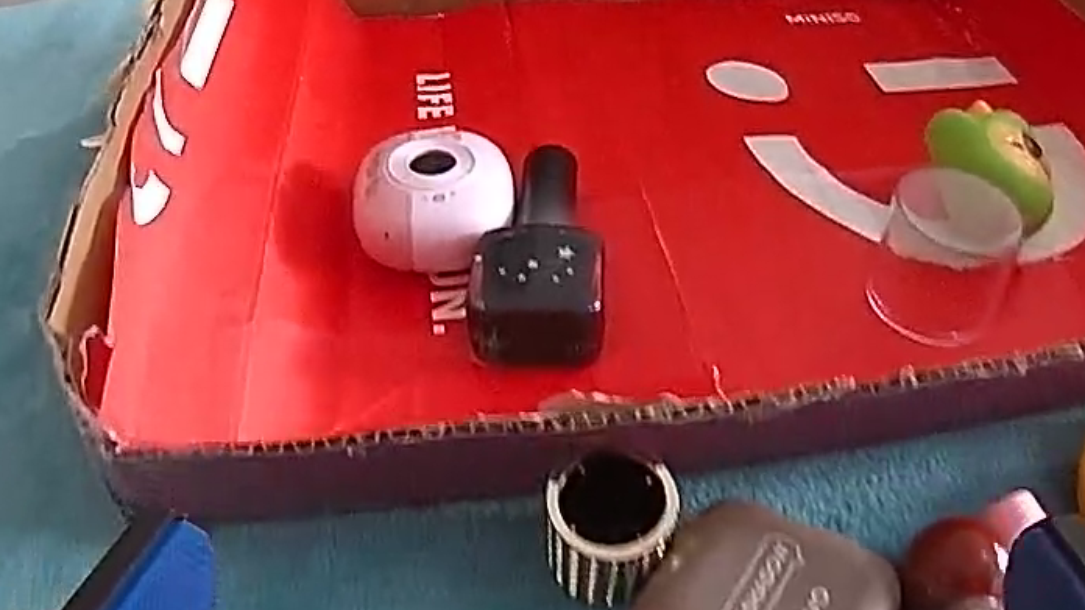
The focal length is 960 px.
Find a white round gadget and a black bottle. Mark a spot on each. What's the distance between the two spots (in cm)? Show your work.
White round gadget: pixel (426, 191), depth ≈ 26.2 cm
Black bottle: pixel (538, 275), depth ≈ 24.4 cm
Offset in the image plane ≈ 3.9 cm
Depth offset = 26.2 - 24.4 = 1.8 cm
Total distance = √(offset in the image plane² + depth offset²) = √(3.9² + 1.8²) = 4.3 cm
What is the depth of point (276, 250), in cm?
25.7
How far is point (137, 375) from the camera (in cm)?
19.8
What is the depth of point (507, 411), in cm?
23.5
